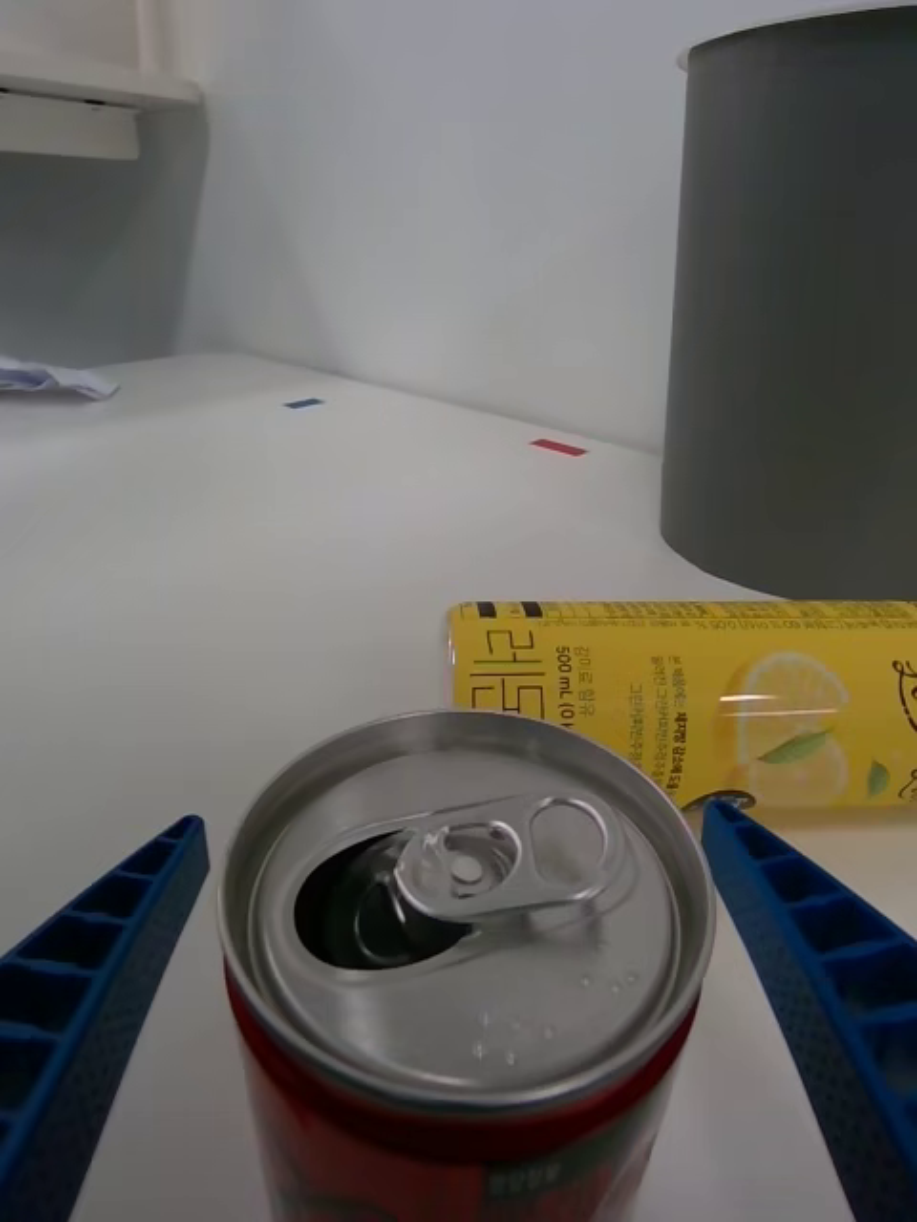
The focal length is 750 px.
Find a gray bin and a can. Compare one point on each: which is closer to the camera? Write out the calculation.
Gray bin: at (791, 426), depth ~ 33.2 cm
Can: at (419, 965), depth ~ 7.2 cm
Compare the depths: 7.2 < 33.2
Closer: can
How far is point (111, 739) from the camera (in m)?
0.262
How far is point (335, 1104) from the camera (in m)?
0.063
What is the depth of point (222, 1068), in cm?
16.4
